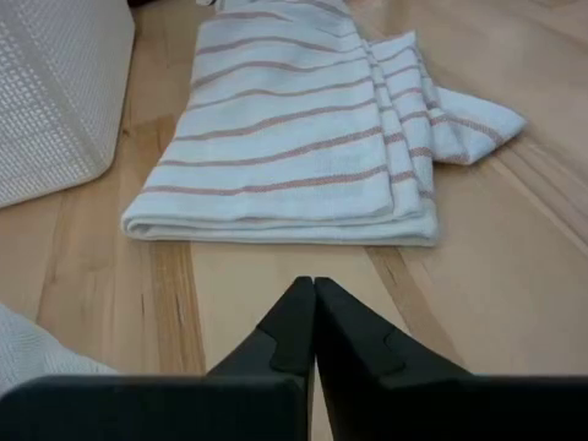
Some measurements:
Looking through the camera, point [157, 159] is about 301mm away.
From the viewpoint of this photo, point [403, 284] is 195mm away.
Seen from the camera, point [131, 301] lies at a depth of 213mm.
